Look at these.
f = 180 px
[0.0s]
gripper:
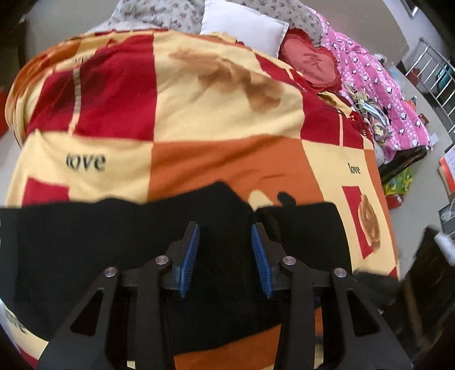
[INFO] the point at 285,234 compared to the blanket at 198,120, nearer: point at 285,234
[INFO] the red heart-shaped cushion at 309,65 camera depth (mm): 639
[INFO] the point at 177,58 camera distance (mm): 198
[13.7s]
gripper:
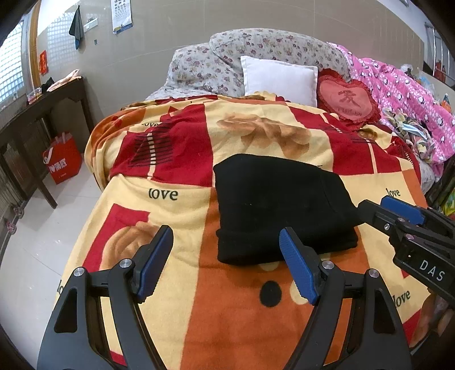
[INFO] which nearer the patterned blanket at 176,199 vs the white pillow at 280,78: patterned blanket
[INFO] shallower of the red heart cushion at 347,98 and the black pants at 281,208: black pants
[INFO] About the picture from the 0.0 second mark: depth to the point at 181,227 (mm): 139
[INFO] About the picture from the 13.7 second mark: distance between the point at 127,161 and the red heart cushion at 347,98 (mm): 1005
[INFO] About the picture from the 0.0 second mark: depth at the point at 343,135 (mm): 335
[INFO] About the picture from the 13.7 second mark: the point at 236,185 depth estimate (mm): 218
